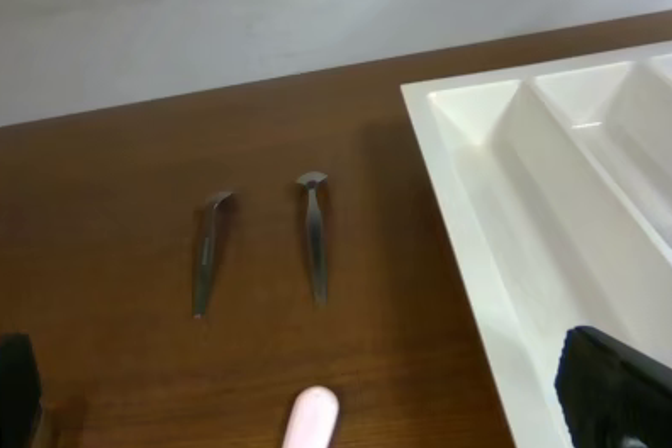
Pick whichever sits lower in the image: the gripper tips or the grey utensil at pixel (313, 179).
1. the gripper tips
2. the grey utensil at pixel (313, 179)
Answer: 1
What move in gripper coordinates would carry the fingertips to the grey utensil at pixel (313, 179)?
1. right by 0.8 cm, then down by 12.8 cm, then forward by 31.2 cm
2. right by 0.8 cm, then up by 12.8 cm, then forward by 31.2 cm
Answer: 1
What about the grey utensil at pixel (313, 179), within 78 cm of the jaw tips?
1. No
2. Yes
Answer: 2
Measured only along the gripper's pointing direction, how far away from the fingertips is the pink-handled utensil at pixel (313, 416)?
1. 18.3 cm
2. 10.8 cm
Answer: 2
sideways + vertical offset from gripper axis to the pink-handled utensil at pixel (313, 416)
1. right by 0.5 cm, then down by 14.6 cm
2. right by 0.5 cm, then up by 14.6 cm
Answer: 1
